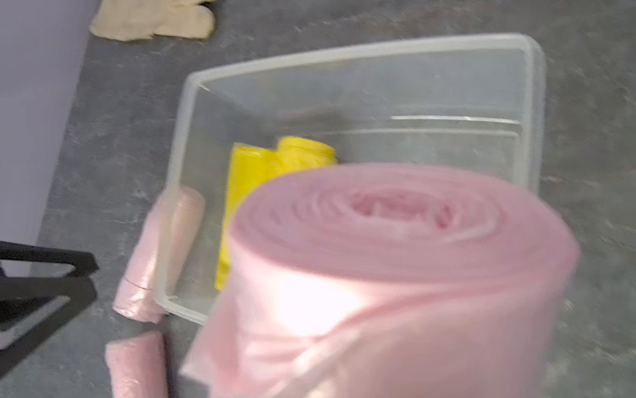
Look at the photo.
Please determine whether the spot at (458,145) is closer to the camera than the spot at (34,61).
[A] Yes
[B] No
[A] Yes
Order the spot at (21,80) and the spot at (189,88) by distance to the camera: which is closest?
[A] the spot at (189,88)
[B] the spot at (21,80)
[A] the spot at (189,88)
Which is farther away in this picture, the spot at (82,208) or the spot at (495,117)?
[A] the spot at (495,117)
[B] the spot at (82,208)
[B] the spot at (82,208)
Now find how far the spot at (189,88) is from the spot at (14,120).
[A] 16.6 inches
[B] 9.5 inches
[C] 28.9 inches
[A] 16.6 inches
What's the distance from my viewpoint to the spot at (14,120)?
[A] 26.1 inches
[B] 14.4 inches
[A] 26.1 inches
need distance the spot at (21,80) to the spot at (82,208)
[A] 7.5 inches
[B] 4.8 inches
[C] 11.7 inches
[A] 7.5 inches
